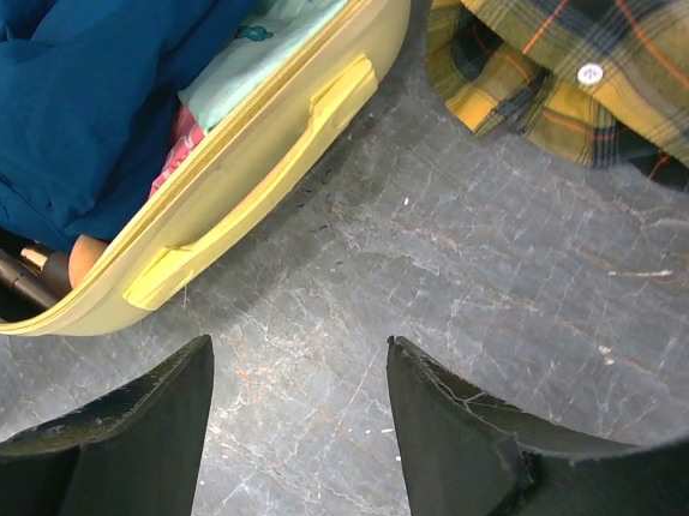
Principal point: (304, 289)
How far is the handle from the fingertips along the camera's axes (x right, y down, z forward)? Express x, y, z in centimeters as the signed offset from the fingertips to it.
(2.2, -13.2, 13.8)

